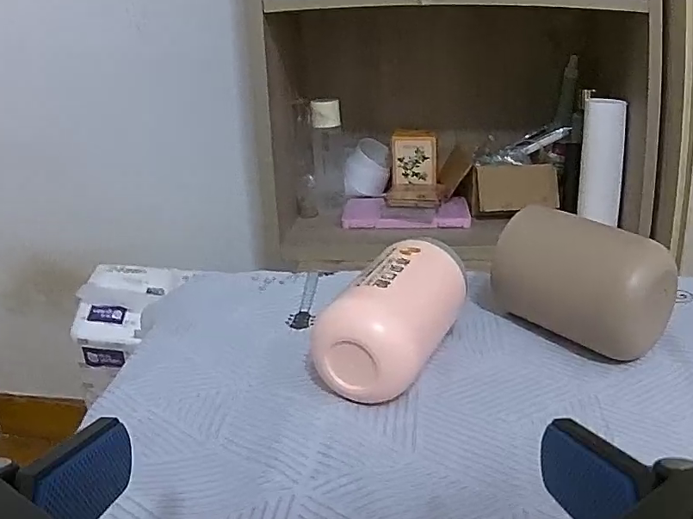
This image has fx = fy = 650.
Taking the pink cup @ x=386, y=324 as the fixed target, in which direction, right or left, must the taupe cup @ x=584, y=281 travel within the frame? Left.
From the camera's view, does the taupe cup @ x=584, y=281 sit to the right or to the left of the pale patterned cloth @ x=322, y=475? Right.
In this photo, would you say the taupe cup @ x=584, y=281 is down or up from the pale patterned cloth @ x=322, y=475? Up.
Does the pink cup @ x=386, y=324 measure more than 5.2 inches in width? No.
